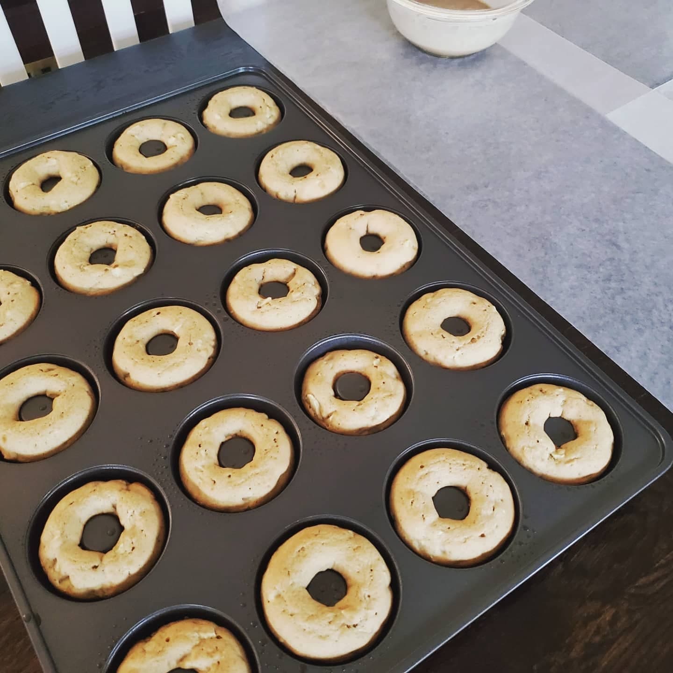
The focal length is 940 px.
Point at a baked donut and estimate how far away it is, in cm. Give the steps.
Position in the image: (316, 616)
Opposite edges: (324, 661), (328, 525)
Size in the image = √((328 − 324)² + (661 − 525)²) = 136 px
Real size ≈ 7.5 cm
Distance from the camera = focal length × real size ÷ size in the image = 940 × 7.5 ÷ 136 = 51.8 cm
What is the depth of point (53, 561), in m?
0.532
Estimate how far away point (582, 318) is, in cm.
69.4
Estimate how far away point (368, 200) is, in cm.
70.2
